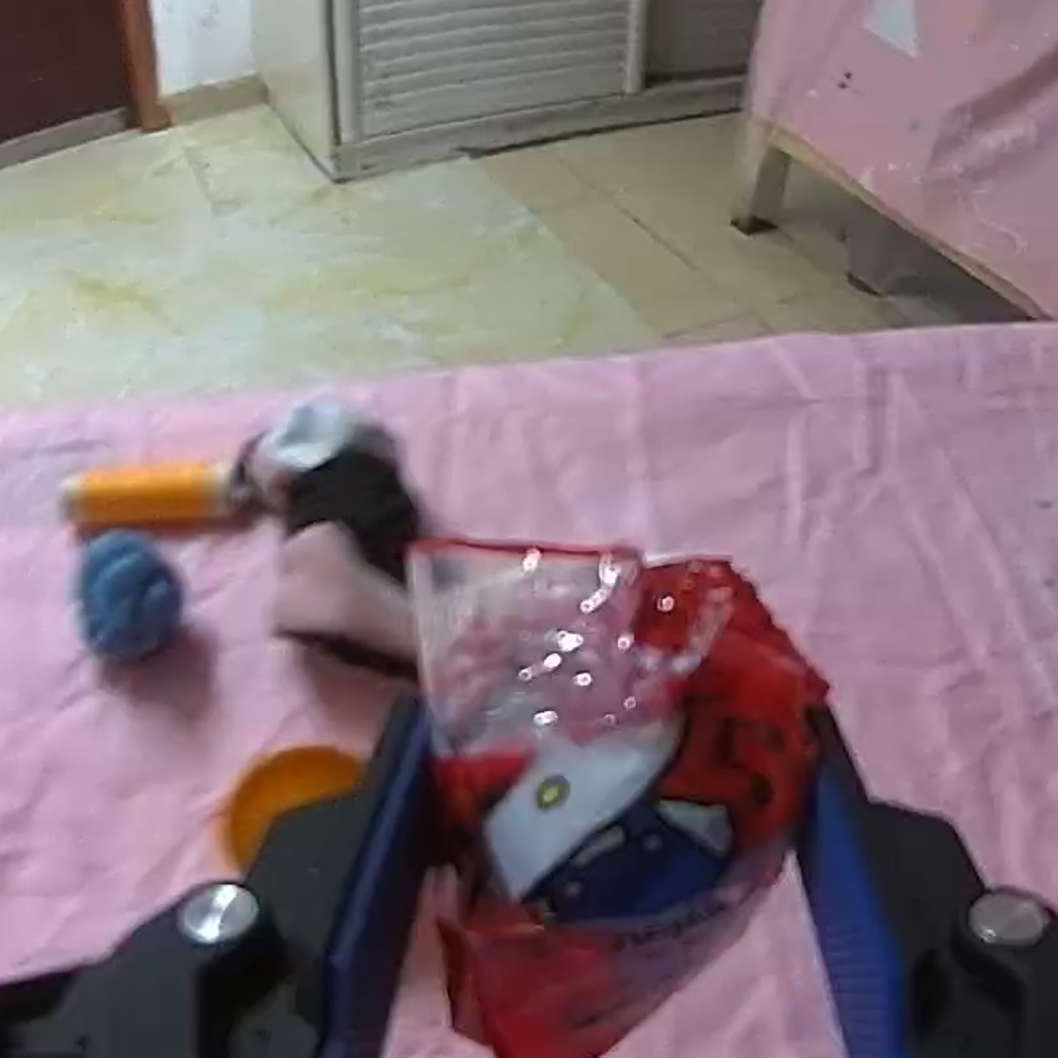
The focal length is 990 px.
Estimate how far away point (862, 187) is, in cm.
164.7
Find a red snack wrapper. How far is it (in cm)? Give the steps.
Position in the image: (626, 756)
Endpoints: (449, 819), (806, 786)
Size in the image = √((806 - 449)² + (819 - 786)²) = 359 px
Real size ≈ 3.9 cm
Depth = focal length × real size / size in the image = 990 × 3.9 / 359 = 10.8 cm
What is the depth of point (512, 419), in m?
0.331
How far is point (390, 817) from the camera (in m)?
0.093
